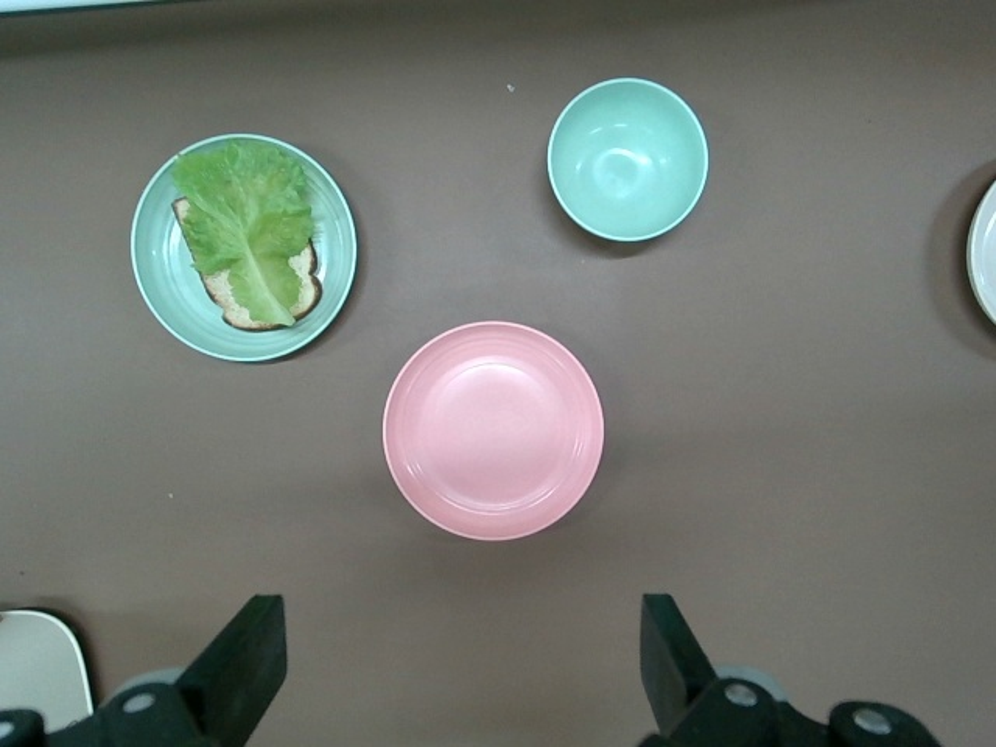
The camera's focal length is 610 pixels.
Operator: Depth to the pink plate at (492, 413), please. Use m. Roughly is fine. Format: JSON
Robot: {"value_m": 0.57}
